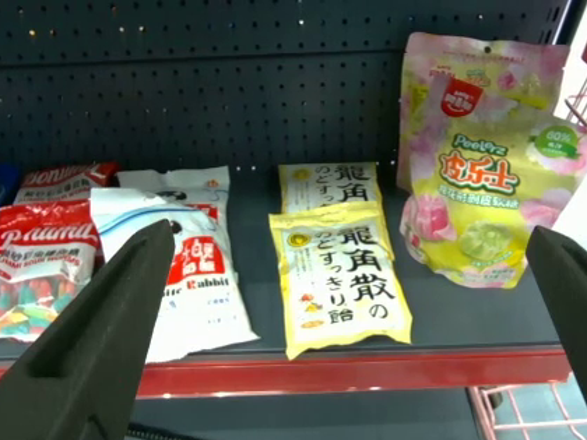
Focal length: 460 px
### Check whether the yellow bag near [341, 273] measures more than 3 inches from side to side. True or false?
True

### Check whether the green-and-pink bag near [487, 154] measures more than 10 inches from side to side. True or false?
False

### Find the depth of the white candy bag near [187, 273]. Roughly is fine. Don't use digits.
Seventeen inches

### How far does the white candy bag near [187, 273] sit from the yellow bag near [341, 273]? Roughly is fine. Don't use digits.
Six inches

